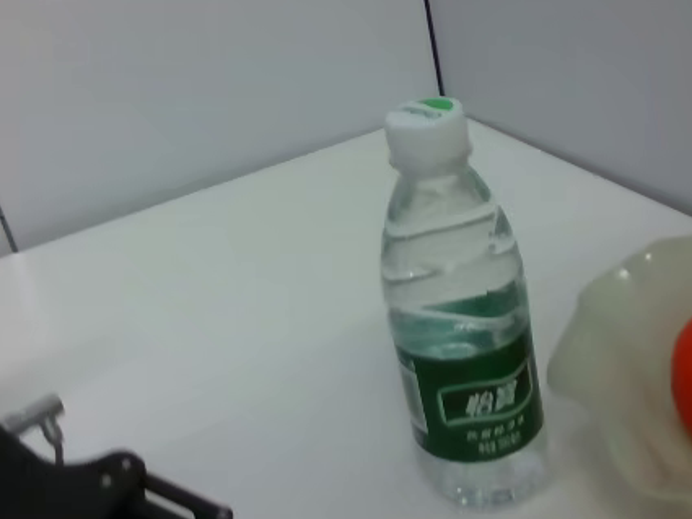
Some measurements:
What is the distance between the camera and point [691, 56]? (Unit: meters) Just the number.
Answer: 0.587
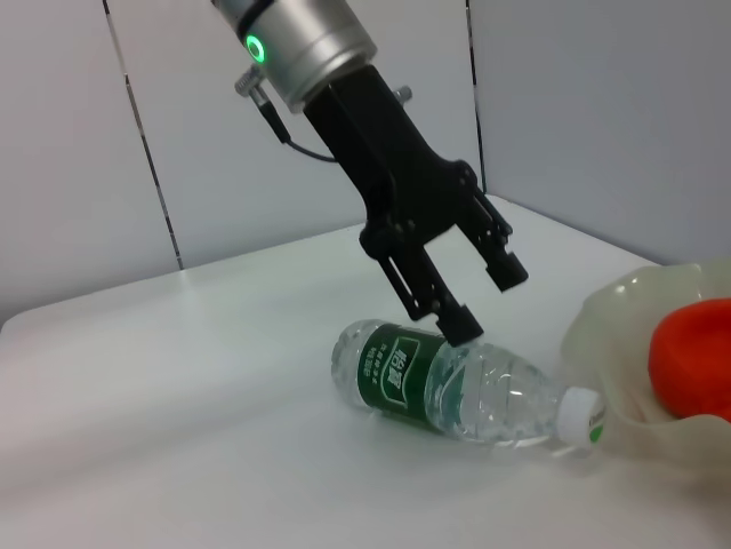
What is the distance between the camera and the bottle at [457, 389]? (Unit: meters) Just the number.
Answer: 0.414
